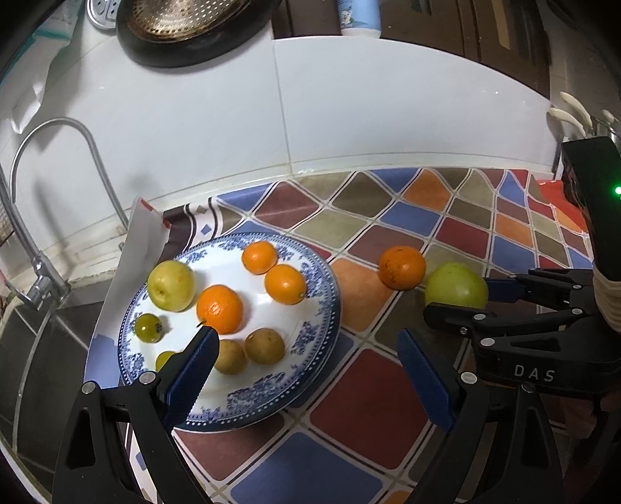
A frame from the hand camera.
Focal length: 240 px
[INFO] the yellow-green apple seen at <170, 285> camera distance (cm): 18.4
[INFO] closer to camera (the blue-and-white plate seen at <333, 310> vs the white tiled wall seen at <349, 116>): blue-and-white plate
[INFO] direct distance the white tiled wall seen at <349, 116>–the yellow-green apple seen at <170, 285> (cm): 30.2
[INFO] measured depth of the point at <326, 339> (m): 0.162
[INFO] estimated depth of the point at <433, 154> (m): 0.329
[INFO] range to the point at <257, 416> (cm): 12.2
